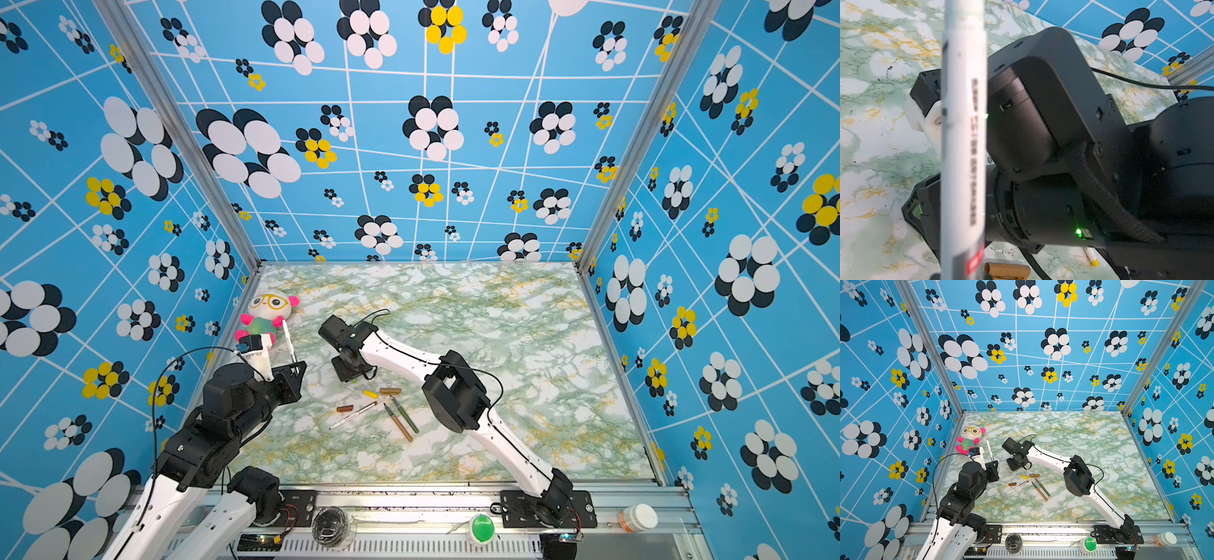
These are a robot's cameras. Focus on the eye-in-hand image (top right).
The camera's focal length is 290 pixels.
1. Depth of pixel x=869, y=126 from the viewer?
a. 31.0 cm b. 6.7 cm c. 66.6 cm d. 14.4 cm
a.
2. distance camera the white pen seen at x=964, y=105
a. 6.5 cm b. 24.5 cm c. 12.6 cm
a.
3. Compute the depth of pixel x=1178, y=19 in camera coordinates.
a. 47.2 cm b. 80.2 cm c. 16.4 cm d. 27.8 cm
b.
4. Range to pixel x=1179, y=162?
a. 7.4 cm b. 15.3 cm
b.
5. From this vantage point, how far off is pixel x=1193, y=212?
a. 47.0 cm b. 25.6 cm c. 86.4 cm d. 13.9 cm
d.
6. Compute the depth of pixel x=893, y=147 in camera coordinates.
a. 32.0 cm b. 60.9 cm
a.
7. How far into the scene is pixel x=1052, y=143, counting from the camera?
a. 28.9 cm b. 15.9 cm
b.
